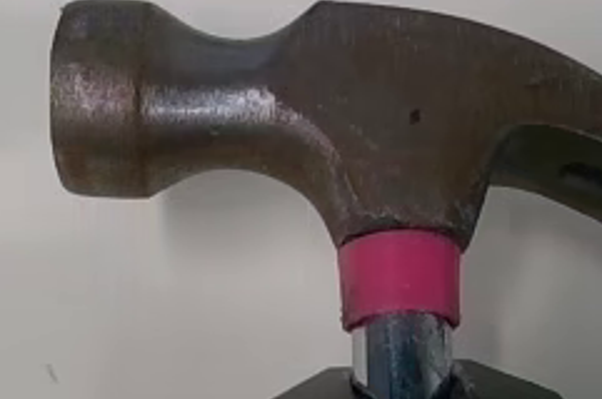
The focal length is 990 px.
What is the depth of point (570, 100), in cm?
9.9
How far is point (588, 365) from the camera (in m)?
0.118
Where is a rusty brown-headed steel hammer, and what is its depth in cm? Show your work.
Location: (390, 113)
Edges: (413, 228), (435, 12)
Size in pixels = sqrt((435 - 413)^2 + (228 - 12)^2) = 217 px
Real size: about 2.3 cm
Distance = focal length * real size / size in pixels = 990 * 2.3 / 217 = 10.5 cm
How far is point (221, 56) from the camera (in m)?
0.101
